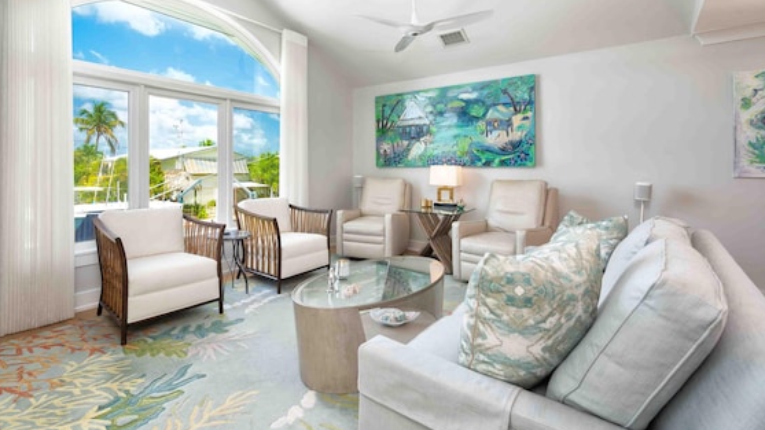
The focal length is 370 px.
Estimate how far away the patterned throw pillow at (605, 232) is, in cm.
183.6
